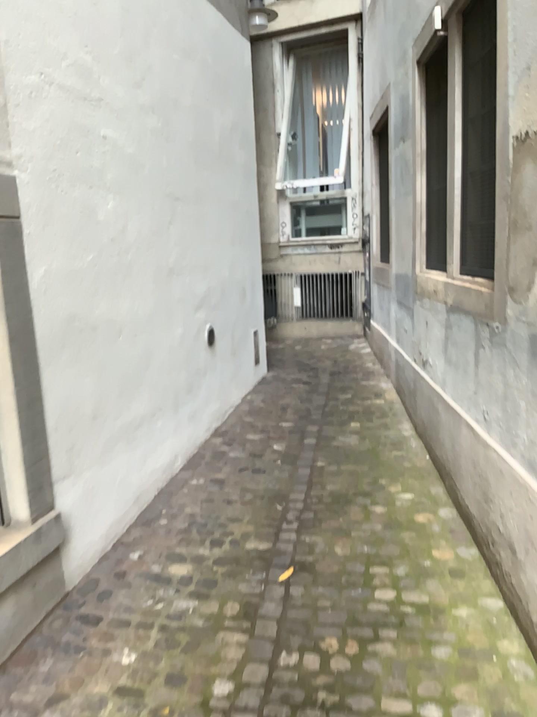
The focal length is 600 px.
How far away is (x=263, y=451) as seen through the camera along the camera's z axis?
3.91 metres

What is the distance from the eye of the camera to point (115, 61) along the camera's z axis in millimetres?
2947

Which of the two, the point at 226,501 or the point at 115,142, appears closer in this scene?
the point at 115,142

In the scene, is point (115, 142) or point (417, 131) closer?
point (115, 142)

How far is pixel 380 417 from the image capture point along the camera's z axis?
437 cm

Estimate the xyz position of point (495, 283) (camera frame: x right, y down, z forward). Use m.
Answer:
(0.89, -0.26, 2.35)

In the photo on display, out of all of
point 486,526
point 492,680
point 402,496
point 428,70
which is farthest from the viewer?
point 428,70

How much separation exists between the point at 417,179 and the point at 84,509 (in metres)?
2.82

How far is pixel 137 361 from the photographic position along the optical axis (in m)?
3.19

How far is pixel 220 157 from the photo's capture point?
4.57 metres

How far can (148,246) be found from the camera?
3.32m

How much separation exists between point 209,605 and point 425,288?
210cm

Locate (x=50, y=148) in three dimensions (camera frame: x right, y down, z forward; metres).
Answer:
(-0.88, -0.82, 2.44)

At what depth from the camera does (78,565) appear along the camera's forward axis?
2625 mm

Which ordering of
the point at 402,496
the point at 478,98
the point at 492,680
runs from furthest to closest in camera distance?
the point at 402,496, the point at 478,98, the point at 492,680

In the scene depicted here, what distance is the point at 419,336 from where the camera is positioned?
3.88 metres

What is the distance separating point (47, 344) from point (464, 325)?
184 cm

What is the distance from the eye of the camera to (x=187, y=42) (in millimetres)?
3896

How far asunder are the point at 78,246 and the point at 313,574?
5.72 feet

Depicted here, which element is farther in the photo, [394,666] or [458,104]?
[458,104]

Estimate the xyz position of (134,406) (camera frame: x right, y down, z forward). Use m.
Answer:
(-0.70, 0.29, 3.16)

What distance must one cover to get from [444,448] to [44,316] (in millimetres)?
2109

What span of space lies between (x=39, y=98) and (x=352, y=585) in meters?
2.33
